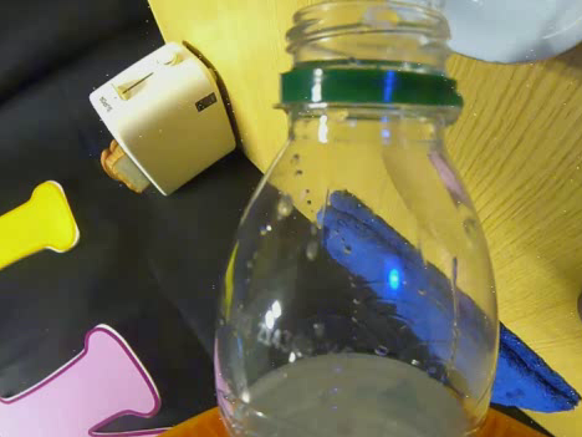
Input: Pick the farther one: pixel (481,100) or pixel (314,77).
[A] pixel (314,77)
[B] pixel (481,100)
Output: [B] pixel (481,100)
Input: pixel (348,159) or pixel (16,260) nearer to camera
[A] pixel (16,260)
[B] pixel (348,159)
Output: [B] pixel (348,159)
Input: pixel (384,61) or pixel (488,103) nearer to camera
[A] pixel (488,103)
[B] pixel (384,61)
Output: [B] pixel (384,61)
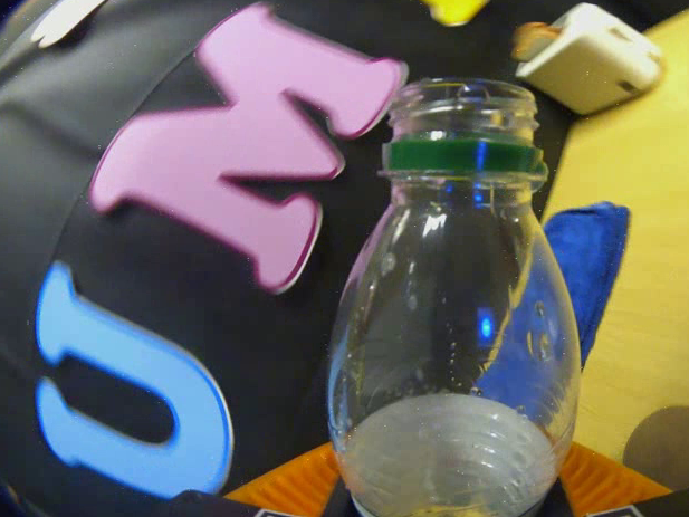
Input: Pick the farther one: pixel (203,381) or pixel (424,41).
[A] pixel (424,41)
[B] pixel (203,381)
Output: [A] pixel (424,41)
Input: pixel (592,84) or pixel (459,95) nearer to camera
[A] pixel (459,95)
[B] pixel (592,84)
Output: [A] pixel (459,95)
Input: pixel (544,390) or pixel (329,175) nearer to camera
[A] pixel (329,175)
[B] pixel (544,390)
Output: [B] pixel (544,390)
